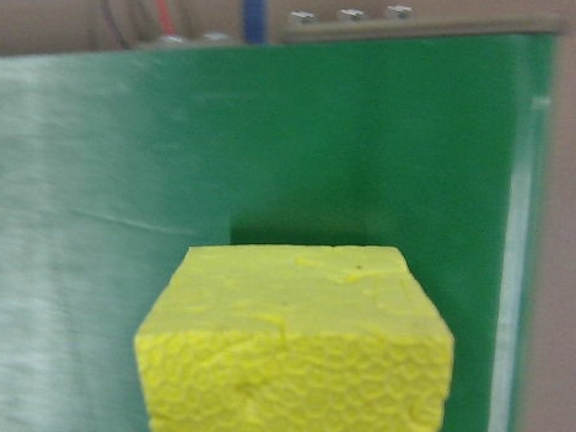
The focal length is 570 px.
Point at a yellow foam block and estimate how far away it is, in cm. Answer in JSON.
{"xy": [295, 365], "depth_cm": 10.9}
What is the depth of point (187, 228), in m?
0.180
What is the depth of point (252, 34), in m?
0.240
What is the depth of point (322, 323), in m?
0.112
